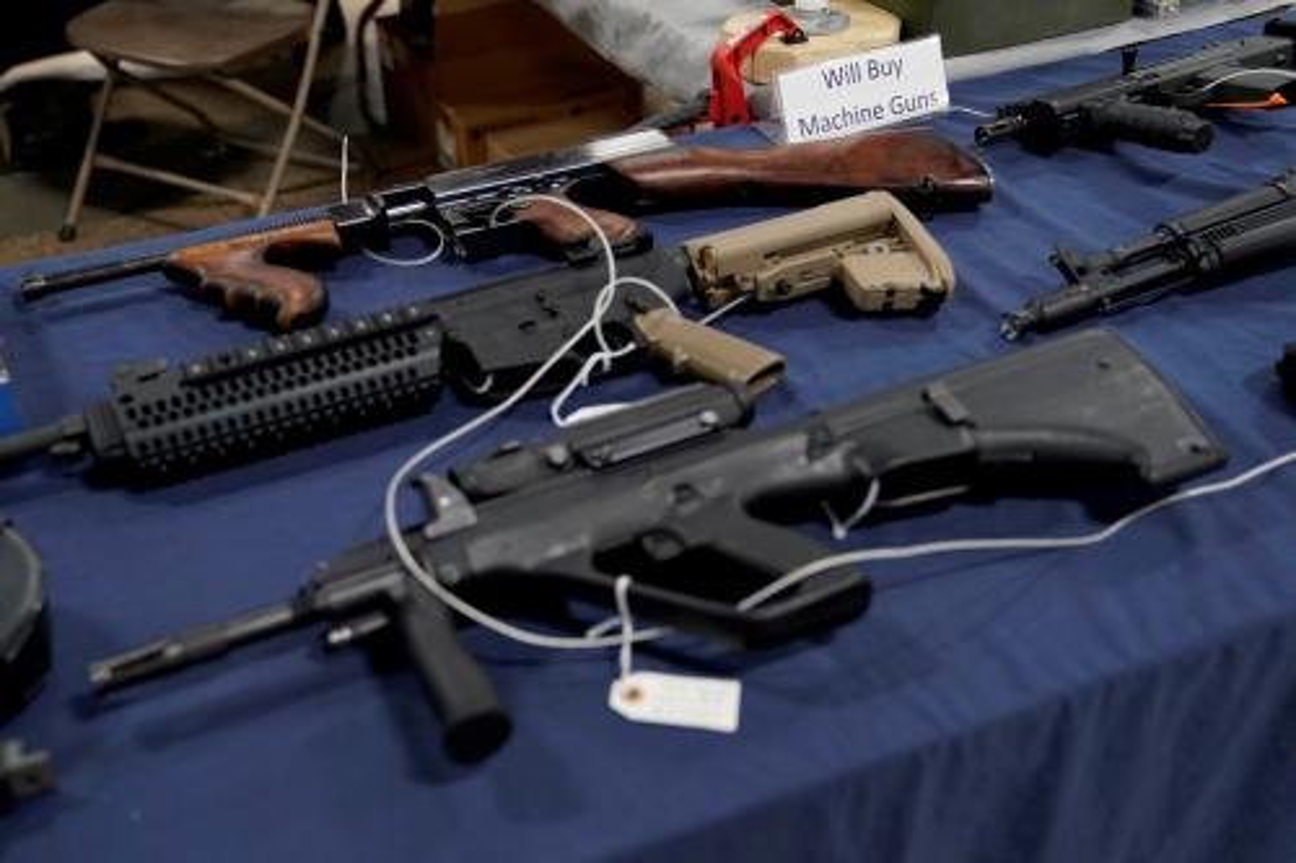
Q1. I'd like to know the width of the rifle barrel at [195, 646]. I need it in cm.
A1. Approx. 2 centimetres.

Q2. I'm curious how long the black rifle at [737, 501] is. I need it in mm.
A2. Approx. 712 millimetres.

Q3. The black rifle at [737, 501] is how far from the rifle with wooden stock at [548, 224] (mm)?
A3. Approx. 409 millimetres.

